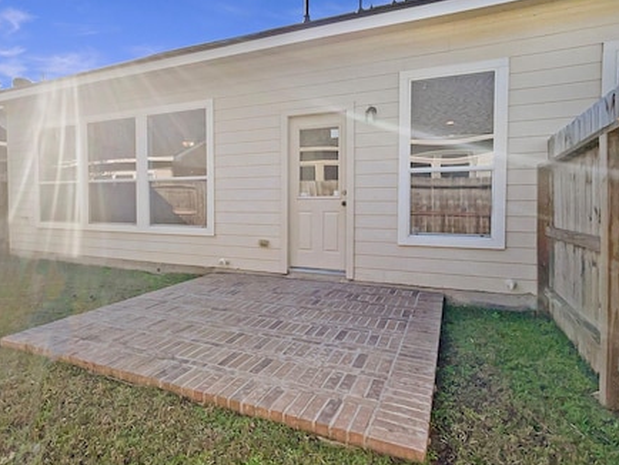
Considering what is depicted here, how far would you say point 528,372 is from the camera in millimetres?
2830

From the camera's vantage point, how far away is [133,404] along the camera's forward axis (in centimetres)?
222

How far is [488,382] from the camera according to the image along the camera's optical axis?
105 inches

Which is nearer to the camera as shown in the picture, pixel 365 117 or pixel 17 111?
pixel 365 117

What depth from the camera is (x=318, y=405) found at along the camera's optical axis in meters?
2.15

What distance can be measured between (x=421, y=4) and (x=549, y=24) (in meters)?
1.28

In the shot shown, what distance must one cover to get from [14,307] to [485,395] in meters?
4.66

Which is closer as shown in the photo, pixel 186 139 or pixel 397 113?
pixel 397 113

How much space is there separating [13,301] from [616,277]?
18.4 ft

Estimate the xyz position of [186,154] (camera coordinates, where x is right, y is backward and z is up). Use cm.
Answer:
(-203, -614, 127)

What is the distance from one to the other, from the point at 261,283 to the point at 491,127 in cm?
324

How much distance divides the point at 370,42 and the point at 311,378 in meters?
4.02

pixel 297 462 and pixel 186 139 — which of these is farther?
pixel 186 139

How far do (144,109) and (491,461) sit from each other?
6.35m

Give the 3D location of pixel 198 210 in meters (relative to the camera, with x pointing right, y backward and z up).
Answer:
(-1.77, -6.00, 0.35)

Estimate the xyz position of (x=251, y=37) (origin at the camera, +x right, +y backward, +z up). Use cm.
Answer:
(-77, -491, 250)

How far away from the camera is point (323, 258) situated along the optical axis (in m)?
5.36

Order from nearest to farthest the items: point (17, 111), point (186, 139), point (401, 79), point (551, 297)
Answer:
1. point (551, 297)
2. point (401, 79)
3. point (186, 139)
4. point (17, 111)

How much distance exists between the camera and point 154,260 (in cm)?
627

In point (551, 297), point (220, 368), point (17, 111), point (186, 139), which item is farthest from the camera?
point (17, 111)

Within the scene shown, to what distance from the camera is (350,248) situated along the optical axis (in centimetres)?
506

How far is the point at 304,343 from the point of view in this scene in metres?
3.07

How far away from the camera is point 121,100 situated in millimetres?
6309
